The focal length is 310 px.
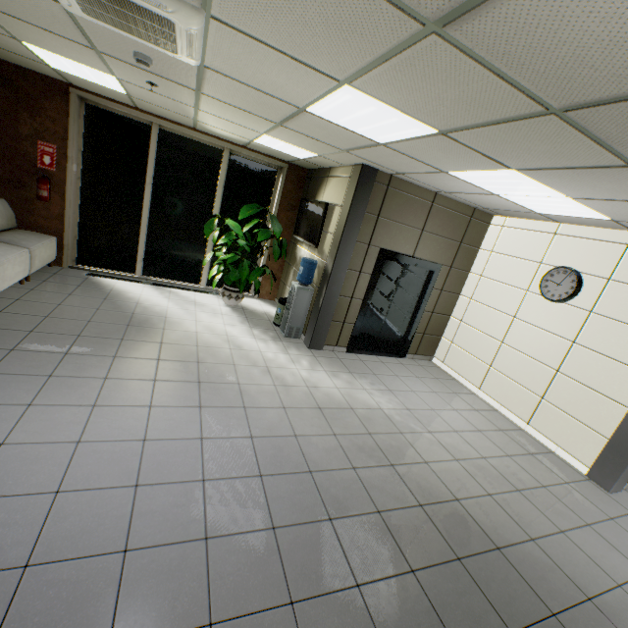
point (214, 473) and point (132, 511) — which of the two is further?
point (214, 473)

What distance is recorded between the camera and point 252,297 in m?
7.96

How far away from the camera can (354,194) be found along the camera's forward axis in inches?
200

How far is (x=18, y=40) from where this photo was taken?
3.78 m

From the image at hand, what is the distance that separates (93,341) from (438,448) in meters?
4.71

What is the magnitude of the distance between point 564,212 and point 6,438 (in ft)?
21.8

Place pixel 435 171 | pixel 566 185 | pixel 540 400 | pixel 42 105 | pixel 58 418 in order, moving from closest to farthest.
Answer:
pixel 58 418 < pixel 566 185 < pixel 435 171 < pixel 540 400 < pixel 42 105

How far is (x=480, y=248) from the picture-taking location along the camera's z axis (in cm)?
644

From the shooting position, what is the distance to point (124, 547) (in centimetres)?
204

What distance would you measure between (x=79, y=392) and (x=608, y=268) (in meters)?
6.89

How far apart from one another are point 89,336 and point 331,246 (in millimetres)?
3897

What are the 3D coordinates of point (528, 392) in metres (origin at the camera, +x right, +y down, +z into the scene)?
(3.57, 1.32, 5.23)

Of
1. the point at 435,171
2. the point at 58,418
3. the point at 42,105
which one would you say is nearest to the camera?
the point at 58,418

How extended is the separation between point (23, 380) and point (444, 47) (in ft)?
14.5

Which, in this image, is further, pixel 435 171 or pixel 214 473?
pixel 435 171

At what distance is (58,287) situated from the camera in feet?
17.7

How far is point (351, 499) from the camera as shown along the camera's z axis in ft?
9.50

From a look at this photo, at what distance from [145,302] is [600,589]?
692cm

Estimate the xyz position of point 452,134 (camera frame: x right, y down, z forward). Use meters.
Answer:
(1.21, -1.56, 2.74)

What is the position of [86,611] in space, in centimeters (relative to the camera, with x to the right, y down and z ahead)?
(-124, 162, 171)

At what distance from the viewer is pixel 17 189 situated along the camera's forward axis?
5.70m

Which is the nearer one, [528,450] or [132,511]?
[132,511]

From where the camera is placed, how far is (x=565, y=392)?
4750 mm
